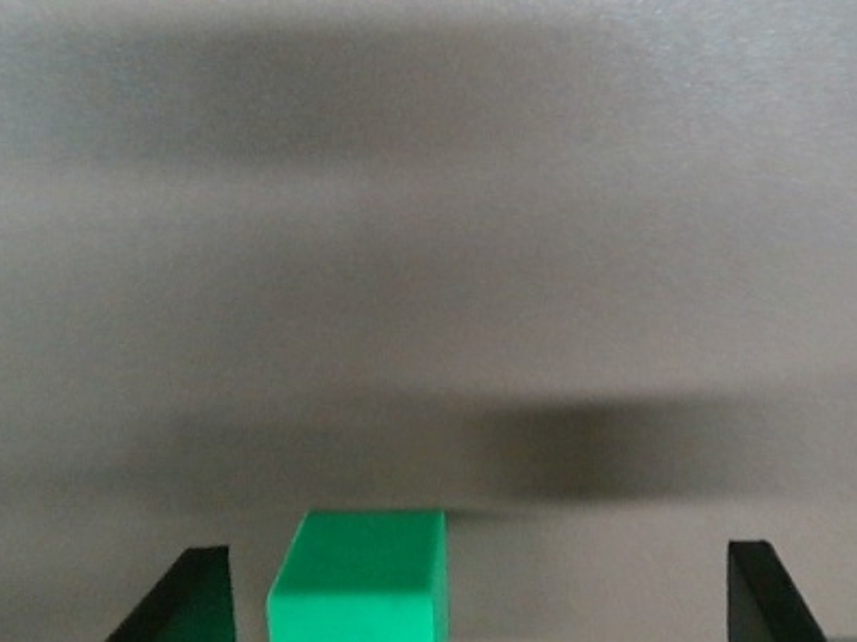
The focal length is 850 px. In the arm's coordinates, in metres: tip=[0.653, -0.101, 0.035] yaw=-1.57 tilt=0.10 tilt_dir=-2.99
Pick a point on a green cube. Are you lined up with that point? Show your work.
Green cube: at (359, 597)
Spot straight below the gripper: (486, 467)
Offset right in the image ~ -0.025 m
Offset up in the image ~ -0.011 m
Image right, in the arm's axes = (cos(yaw), sin(yaw)) = (cos(-1.57), sin(-1.57)) = (0.001, -1.000)
Image up, in the arm's axes = (-sin(yaw), cos(yaw)) = (1.000, 0.001)
Move = offset right * image right + offset up * image up = -0.025 * (0.001, -1.000) + (-0.011) * (1.000, 0.001) = (-0.011, 0.025) m
Goal = tip + move = (0.653, -0.101) + (-0.011, 0.025) = (0.642, -0.076) m
Length of the move = sqrt((-0.011)**2 + 0.025**2) = 0.027 m
Lined up (within 0.02 m)? 0.027 >= 0.02, so no
